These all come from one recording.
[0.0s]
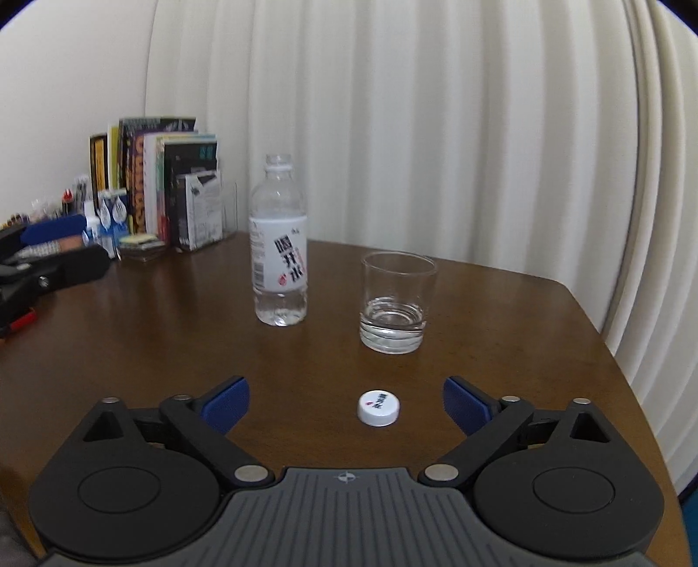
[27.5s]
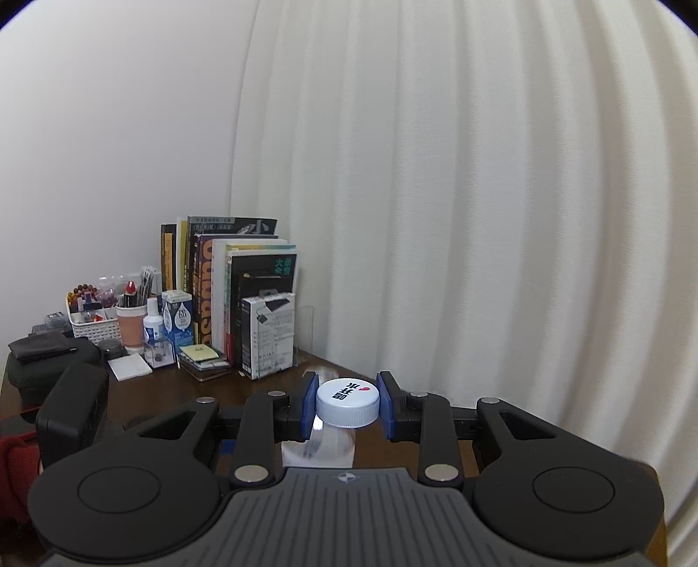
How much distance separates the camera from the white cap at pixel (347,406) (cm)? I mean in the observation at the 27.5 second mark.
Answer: 11.1 cm, roughly.
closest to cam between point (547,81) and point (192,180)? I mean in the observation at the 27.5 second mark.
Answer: Point (547,81), it seems.
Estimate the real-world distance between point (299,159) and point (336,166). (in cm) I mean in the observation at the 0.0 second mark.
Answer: Roughly 8.3 cm in a straight line.
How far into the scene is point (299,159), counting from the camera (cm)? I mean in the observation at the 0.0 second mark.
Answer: That's 67.4 cm.
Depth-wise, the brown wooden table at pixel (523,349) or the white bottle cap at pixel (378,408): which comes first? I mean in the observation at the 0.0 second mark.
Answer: The white bottle cap is closer to the camera.
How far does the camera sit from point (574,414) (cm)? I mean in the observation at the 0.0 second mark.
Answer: The depth is 7.0 cm.
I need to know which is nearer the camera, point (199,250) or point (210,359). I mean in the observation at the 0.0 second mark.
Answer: Closer: point (210,359)
